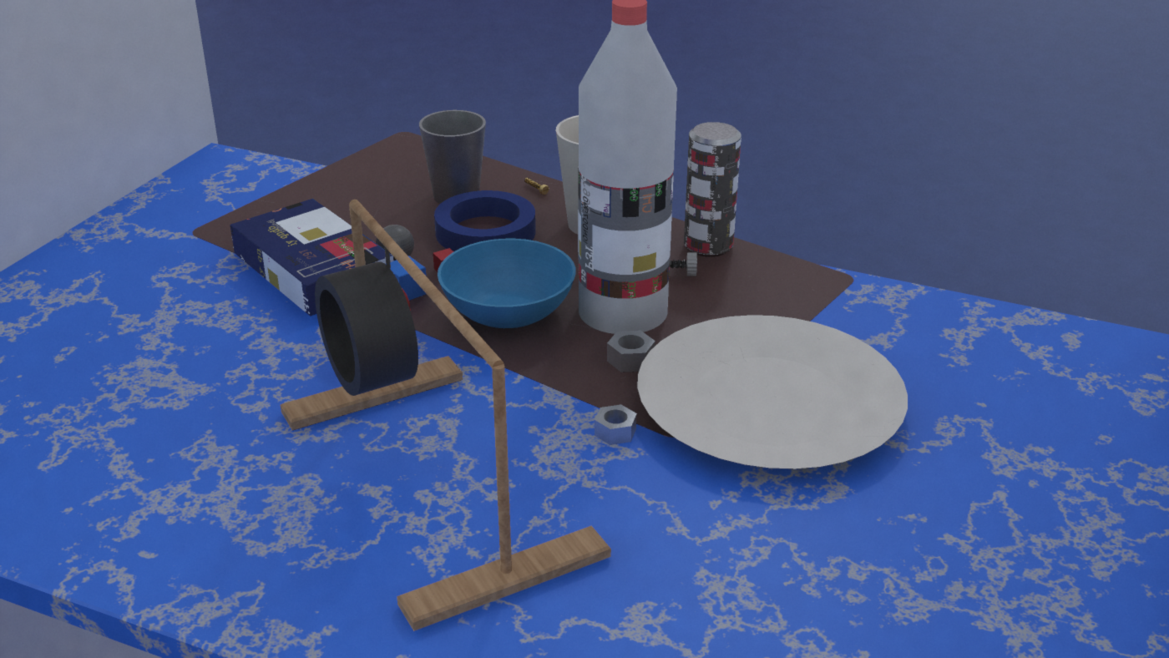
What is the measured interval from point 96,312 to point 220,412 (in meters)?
0.233

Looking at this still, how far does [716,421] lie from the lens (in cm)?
112.5

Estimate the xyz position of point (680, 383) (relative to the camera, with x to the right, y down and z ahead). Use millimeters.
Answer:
(86, 49, 1165)

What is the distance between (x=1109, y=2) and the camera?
4.496 metres

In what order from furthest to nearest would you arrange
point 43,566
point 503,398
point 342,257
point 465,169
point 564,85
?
point 564,85 → point 465,169 → point 342,257 → point 43,566 → point 503,398

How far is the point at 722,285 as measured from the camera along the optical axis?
4.358 feet

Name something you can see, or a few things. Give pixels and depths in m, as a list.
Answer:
- bowl (507, 280): 1.315 m

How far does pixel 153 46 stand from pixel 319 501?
70.4 centimetres

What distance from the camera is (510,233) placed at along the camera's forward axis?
137.5cm

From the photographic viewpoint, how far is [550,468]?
1.077m

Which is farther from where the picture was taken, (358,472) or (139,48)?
(139,48)

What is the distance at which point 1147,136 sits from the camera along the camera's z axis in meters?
3.538

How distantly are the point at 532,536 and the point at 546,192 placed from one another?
1.938ft

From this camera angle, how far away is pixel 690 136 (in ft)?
4.344

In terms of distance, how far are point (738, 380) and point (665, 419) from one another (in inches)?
4.15

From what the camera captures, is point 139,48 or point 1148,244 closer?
point 139,48

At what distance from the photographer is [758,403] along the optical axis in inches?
45.15

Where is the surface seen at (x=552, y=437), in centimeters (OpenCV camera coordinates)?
(-2.7, 9.2, 111.3)
